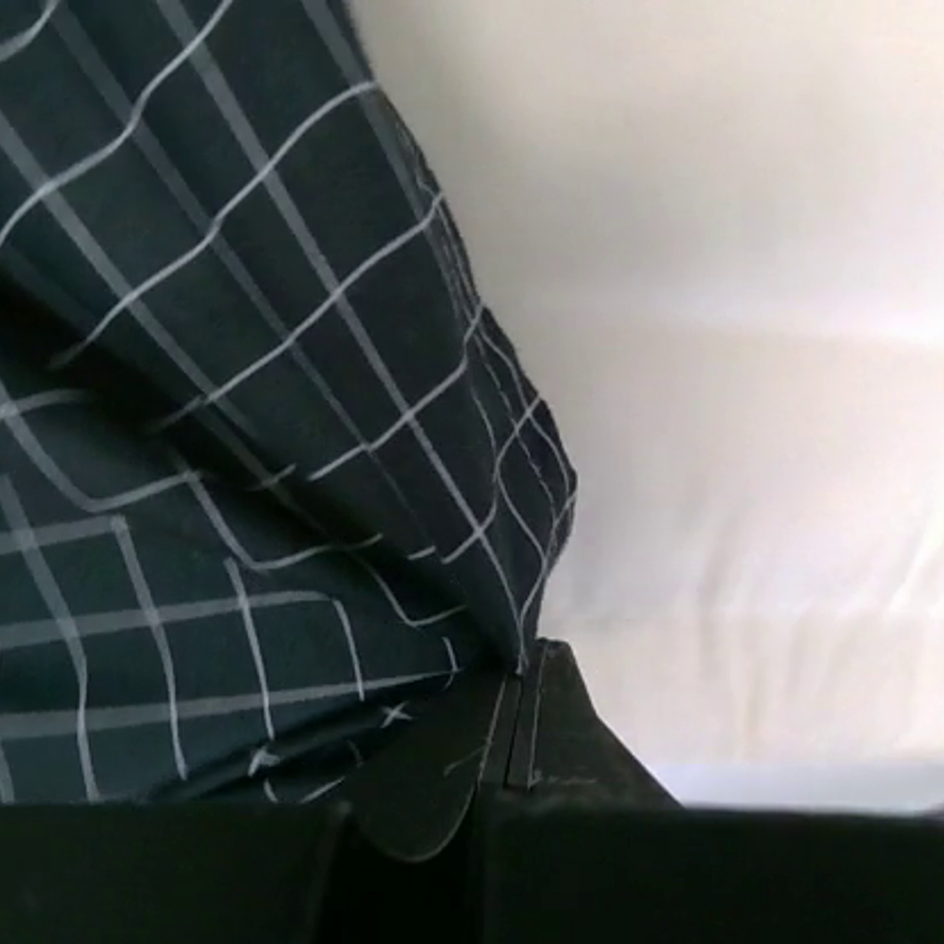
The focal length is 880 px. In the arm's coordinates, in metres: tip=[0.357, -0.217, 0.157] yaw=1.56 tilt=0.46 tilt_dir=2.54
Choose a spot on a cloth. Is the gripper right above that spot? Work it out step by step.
Cloth: at (83, 619)
Going straight down, the gripper lands at: (428, 401)
Gap right in the image ≈ -0.089 m
Gap up in the image ≈ -0.021 m
Image right, in the arm's axes = (cos(yaw), sin(yaw)) = (cos(1.56), sin(1.56)) = (0.011, 1.000)
Image up, in the arm's axes = (-sin(yaw), cos(yaw)) = (-1.000, 0.011)
Move = gap right × image right + gap up × image up = -0.089 × (0.011, 1.000) + (-0.021) × (-1.000, 0.011) = (0.020, -0.089) m
Goal = tip + move = (0.357, -0.217) + (0.020, -0.089) = (0.377, -0.306) m
Length of the move = √(0.020² + (-0.089)²) = 0.091 m
Lined up (within 0.02 m)? 0.091 ≥ 0.02, so no
